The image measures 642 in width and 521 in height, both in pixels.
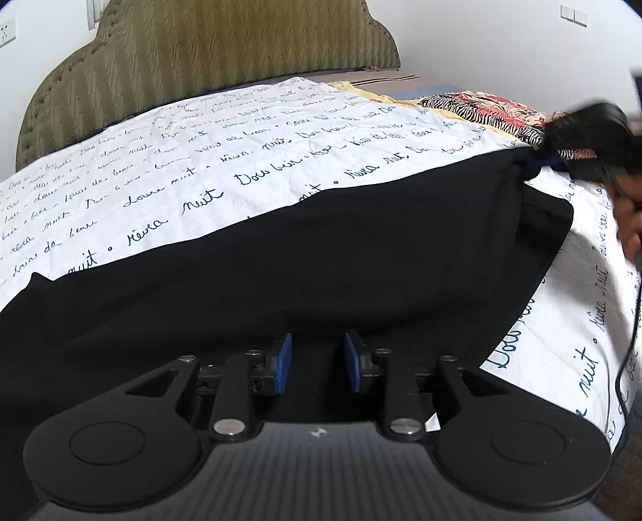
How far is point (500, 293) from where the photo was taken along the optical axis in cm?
17.2

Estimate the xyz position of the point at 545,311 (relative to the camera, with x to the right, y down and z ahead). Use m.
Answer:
(0.162, 0.031, 0.167)

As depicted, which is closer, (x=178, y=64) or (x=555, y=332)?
(x=555, y=332)

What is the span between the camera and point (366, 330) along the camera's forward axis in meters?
0.155

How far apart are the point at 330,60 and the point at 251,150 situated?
133.8cm

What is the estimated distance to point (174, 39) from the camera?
742 millimetres

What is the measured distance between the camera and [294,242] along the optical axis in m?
0.206

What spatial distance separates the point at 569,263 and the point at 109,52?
122.0 centimetres

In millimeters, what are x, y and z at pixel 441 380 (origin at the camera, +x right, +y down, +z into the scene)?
(38, 35, 82)

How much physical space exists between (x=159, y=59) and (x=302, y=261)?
106.6 centimetres

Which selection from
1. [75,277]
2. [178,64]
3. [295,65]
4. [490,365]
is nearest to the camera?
[490,365]

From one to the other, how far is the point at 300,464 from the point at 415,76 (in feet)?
5.605

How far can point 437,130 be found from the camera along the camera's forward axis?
1.511ft

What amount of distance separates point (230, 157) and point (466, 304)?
301mm

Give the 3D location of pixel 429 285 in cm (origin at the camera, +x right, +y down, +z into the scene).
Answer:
(6.8, 1.1, 17.4)

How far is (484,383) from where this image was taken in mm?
75

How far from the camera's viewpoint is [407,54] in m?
1.655

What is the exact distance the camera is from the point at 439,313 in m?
0.161

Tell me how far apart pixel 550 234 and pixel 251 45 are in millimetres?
1258

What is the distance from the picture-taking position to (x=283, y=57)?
1.110m

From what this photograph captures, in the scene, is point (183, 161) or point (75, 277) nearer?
point (75, 277)

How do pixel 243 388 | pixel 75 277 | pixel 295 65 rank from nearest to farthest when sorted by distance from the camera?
pixel 243 388 → pixel 75 277 → pixel 295 65

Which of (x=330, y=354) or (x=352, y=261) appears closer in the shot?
(x=330, y=354)
